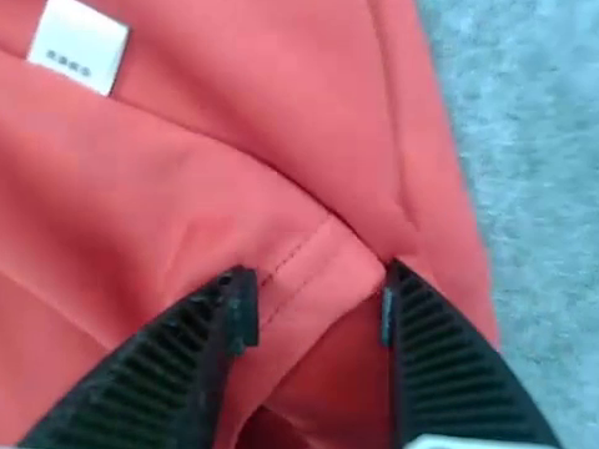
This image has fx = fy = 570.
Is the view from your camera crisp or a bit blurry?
A bit blurry

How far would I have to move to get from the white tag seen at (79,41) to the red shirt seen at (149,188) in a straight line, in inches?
Looks like 1.4 in.

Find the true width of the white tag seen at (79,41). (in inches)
My estimate is 0.7 in.

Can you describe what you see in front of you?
I see a piece of red fabric, probably a garment, with stitched hems and a small pale label near the upper left. It is lying on a grayish-blue surface. My two dark, ridged gripper fingers reach in from the bottom, on either side of a stitched edge.

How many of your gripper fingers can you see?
Two

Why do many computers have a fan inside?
A fan moves air through the computer to keep its parts from overheating.

